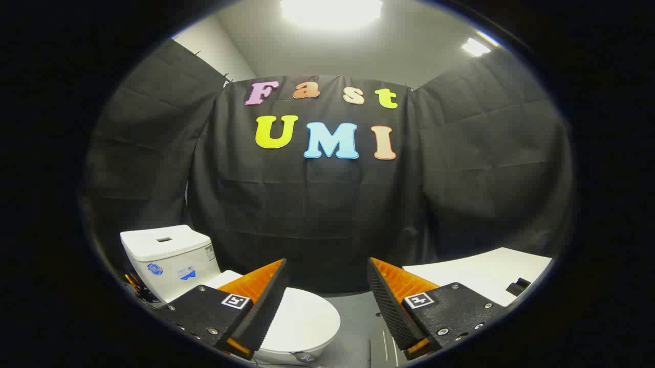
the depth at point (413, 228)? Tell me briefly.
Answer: Approximately 101.1 centimeters.
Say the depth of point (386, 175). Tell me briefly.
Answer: Somewhere near 107.1 centimeters.
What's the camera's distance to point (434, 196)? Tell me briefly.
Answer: Somewhere near 91.7 centimeters.
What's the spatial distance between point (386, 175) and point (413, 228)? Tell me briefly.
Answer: Straight line: 44.8 centimeters.
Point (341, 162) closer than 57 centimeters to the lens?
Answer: nope
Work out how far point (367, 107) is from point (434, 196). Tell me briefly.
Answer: About 89.6 centimeters.
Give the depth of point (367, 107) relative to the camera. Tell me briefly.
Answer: 114.0 centimeters from the camera.
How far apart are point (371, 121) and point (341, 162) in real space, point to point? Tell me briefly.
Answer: approx 45.1 centimeters
